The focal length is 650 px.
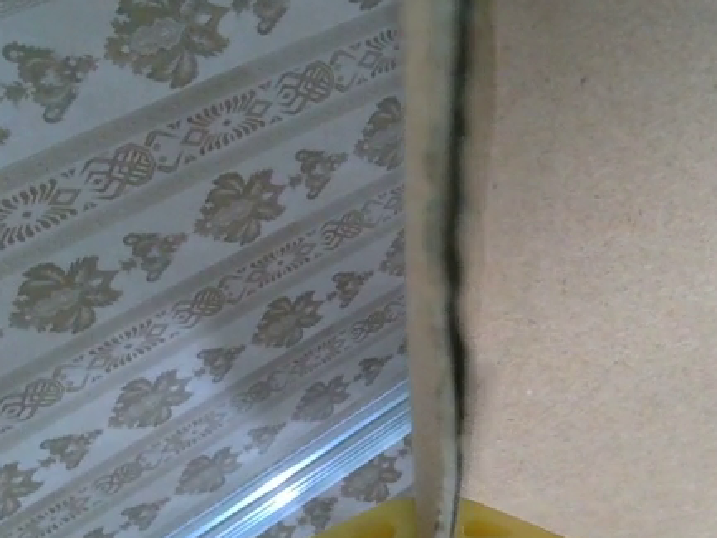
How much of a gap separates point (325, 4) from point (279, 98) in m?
0.069

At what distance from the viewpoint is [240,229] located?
50.4 centimetres

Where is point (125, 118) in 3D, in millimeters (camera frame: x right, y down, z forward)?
(-140, -91, 407)

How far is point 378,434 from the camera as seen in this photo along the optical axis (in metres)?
0.749

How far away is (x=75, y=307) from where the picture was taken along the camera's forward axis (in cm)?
47.0

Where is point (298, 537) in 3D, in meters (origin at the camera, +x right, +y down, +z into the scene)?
(-0.064, 0.291, 0.701)

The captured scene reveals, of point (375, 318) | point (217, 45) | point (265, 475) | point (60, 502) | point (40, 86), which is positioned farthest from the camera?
point (265, 475)

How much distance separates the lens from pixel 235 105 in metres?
0.439

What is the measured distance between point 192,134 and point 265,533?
1.526 ft

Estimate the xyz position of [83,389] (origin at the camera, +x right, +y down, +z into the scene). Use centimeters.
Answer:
(-21.1, 9.4, 51.8)

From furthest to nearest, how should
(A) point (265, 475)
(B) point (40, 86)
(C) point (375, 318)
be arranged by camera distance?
(A) point (265, 475), (C) point (375, 318), (B) point (40, 86)

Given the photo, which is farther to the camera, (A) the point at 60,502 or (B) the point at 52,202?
(A) the point at 60,502

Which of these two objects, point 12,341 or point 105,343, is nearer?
point 12,341

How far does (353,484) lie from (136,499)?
229 millimetres

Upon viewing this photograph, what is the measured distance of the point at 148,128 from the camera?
0.418m

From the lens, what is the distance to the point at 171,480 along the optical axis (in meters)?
0.643

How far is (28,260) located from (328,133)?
21.9cm

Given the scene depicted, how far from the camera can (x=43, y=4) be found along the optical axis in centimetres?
34.9

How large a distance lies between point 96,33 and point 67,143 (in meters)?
0.067

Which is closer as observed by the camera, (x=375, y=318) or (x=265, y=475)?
(x=375, y=318)

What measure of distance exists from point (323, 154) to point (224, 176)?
0.079 metres

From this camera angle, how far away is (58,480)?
56.3cm

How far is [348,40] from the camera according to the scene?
45.1cm
